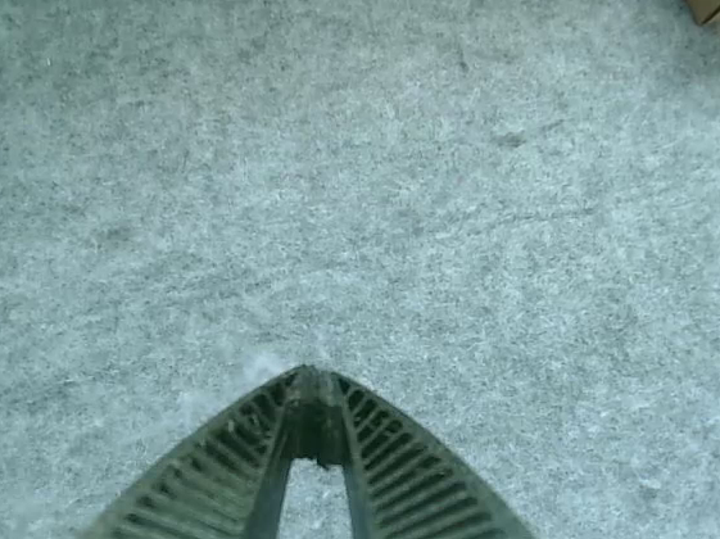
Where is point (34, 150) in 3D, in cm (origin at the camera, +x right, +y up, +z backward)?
(-13.3, 4.8, -23.7)

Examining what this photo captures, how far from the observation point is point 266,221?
0.237 m

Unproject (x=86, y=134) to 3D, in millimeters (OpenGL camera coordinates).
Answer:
(-113, 56, -240)

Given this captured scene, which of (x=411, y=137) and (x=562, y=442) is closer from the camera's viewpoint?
(x=562, y=442)

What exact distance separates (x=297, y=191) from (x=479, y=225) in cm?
7.7

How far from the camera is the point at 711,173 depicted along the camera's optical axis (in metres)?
0.255

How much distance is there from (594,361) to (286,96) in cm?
16.9

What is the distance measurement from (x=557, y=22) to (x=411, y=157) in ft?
0.315

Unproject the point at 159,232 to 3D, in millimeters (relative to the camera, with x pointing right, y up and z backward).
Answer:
(-80, 15, -232)

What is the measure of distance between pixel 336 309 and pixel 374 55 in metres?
0.115

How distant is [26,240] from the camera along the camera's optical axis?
0.228 meters

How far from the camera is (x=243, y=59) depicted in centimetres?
25.2

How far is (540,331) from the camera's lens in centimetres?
23.4

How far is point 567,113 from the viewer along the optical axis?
25.7 centimetres

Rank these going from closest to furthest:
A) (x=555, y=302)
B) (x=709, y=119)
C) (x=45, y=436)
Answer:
(x=45, y=436) < (x=555, y=302) < (x=709, y=119)

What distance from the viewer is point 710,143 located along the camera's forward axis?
25.8 centimetres

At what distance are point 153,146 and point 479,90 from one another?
142 mm

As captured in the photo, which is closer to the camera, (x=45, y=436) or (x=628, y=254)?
(x=45, y=436)

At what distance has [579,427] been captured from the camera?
0.227 m

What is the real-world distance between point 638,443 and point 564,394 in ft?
0.112

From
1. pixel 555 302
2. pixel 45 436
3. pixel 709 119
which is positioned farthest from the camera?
pixel 709 119

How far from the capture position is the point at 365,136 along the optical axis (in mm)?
248

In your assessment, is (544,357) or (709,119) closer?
(544,357)
